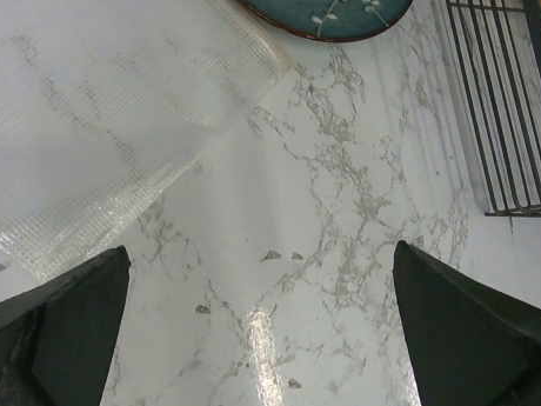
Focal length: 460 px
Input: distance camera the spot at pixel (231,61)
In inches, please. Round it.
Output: Approx. 14 in.
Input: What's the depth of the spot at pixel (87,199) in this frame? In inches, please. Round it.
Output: Approx. 12 in.
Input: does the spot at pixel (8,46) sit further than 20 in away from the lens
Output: No.
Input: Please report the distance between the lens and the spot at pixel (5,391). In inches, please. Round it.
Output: Approx. 3 in.
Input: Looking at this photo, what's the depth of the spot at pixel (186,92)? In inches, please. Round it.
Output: Approx. 13 in.
